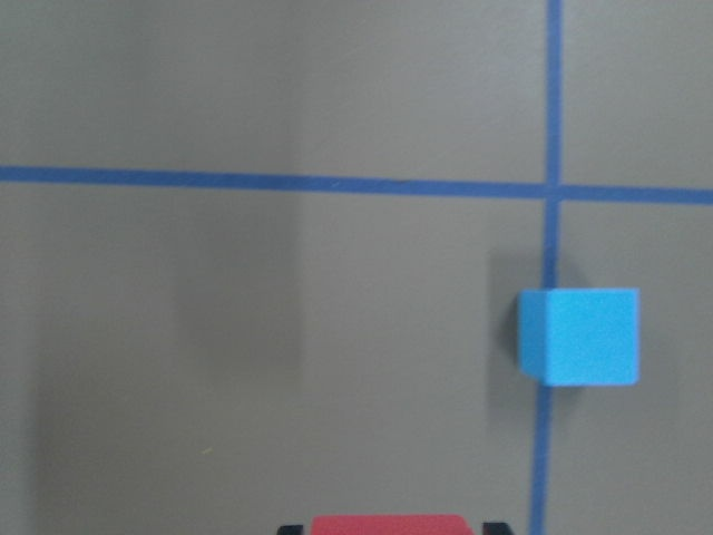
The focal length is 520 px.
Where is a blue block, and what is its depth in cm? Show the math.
Pixel: (577, 337)
Edge pixels: (519, 337), (637, 337)
Size in the image = 637 - 519 = 118 px
Physical size ≈ 6.4 cm
Depth = focal length · physical size / size in the image = 520 · 6.4 / 118 = 28.2 cm
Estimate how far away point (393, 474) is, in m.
0.322
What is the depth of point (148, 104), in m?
0.328
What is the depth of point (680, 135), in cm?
32.8
